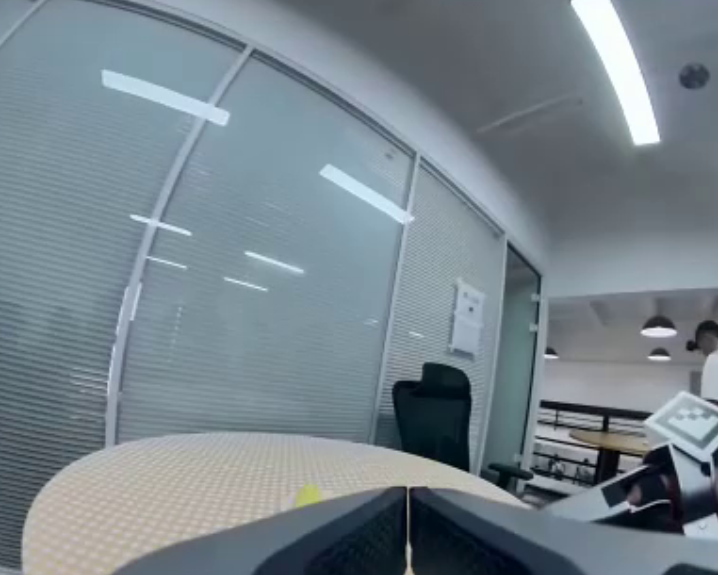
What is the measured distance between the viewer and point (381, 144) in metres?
1.580

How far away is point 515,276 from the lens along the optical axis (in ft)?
8.846

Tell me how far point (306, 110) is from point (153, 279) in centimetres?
101.6

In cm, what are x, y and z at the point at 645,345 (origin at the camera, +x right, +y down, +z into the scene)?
(420.7, 64.0, 294.5)

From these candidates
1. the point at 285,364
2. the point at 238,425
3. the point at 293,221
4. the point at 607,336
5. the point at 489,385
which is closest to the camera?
the point at 238,425

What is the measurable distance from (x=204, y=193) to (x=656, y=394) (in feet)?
17.461

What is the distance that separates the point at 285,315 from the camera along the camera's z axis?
1.126 metres

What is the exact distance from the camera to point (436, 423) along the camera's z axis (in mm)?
1222

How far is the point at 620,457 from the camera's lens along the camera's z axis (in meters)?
1.532

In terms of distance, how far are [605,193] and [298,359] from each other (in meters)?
3.543

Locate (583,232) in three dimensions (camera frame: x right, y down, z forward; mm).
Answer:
(2395, -711, 2609)

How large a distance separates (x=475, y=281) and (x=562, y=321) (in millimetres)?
2982

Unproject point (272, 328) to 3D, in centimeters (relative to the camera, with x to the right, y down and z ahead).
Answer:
(-33.7, 15.3, 108.7)

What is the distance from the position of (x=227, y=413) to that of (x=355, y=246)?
90.5cm

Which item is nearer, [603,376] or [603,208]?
[603,208]

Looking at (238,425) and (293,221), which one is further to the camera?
(293,221)

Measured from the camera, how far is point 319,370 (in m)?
1.165

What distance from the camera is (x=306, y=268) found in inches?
47.63

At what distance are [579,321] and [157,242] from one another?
4.707 meters

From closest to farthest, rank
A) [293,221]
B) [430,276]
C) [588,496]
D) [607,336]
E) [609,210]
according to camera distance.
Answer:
[588,496] → [293,221] → [430,276] → [609,210] → [607,336]

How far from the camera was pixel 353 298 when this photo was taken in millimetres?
1321

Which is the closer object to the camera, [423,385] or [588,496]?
[588,496]

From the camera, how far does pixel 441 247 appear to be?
1.740 meters
